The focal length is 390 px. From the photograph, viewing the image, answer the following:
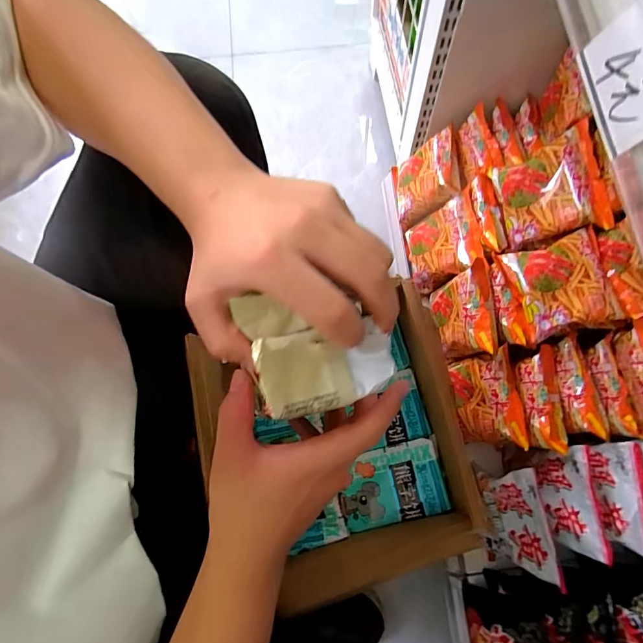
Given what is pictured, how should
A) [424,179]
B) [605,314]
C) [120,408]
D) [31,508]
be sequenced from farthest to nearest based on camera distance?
1. [424,179]
2. [605,314]
3. [120,408]
4. [31,508]

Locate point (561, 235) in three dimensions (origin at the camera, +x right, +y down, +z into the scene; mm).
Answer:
(338, -120, 525)

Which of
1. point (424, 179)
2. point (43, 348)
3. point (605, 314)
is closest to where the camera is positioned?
point (43, 348)

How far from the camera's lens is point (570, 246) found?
494 mm

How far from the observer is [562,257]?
0.491 metres

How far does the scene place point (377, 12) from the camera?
2.731ft

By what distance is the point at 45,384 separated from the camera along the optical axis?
291mm

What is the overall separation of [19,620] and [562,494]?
0.554 meters

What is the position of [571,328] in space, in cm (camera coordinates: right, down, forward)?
(34.2, 1.0, 50.8)

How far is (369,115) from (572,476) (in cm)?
87.5

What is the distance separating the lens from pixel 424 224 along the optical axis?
64.0 centimetres

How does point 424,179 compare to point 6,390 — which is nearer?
point 6,390

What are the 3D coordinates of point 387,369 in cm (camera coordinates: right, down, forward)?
(4.2, 3.0, 23.8)

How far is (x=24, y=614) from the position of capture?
24.2 cm

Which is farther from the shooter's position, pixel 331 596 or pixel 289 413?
pixel 331 596

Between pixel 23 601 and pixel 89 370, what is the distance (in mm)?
156

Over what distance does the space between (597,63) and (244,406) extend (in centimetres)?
30.0

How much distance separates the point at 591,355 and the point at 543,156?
0.917 feet

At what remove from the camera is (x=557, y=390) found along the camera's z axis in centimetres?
51.2

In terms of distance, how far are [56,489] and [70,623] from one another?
0.084m

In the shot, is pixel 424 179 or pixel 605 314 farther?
pixel 424 179

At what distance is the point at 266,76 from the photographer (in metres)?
0.977

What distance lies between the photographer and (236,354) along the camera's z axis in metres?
0.235
